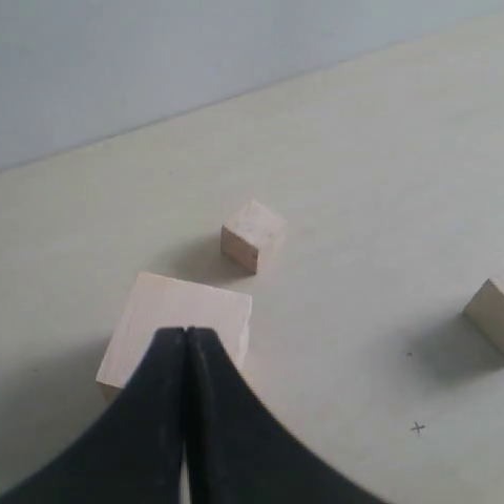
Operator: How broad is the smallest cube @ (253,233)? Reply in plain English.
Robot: The smallest cube @ (253,233) is approximately 1.9 in in width.
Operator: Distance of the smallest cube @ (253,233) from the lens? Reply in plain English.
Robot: The photo places the smallest cube @ (253,233) at a depth of 16.6 in.
